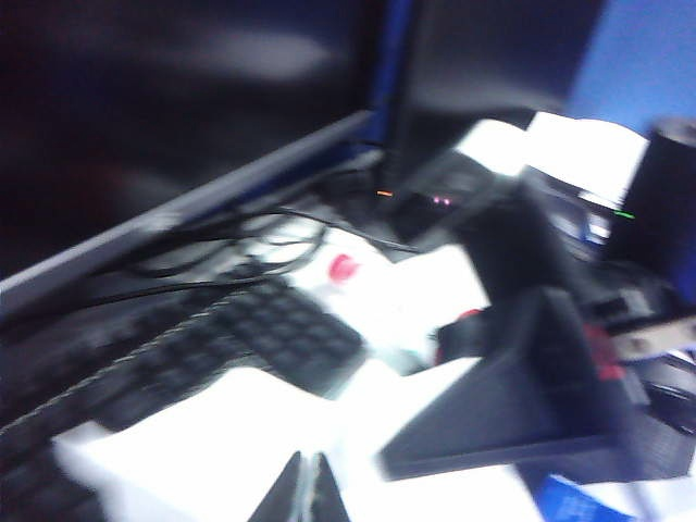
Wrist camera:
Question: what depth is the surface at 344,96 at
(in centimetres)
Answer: 46.0 centimetres.

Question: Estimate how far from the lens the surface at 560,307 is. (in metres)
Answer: 0.177 metres.

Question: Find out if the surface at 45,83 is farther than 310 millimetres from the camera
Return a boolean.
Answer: False

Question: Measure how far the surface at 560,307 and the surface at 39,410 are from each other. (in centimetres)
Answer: 28.4 centimetres.

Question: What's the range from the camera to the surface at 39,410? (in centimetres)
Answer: 28.3 centimetres.

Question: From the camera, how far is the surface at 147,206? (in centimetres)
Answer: 28.1 centimetres.

